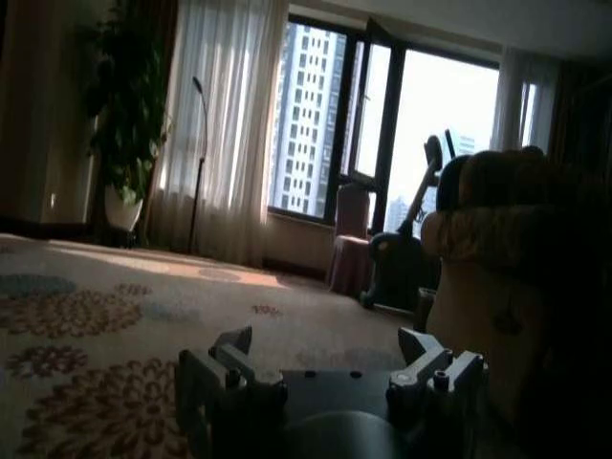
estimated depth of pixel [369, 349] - 67.1 inches.
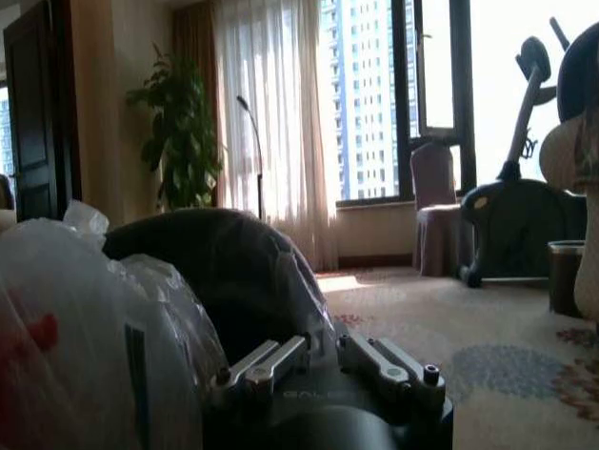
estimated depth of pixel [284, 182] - 131.3 inches.
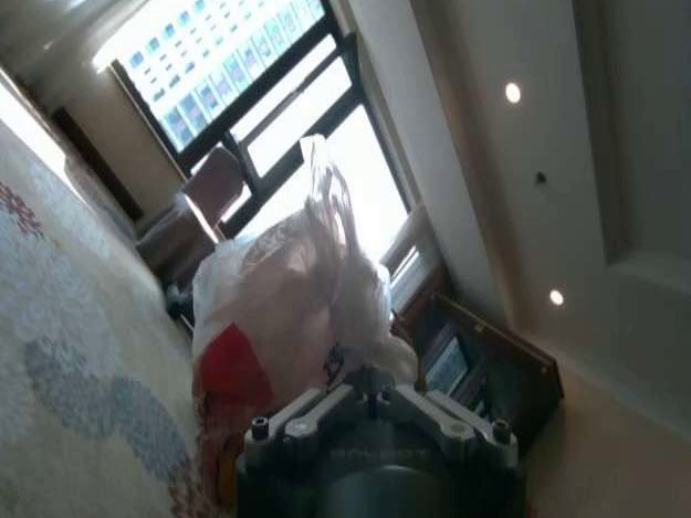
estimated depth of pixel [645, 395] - 111.7 inches.
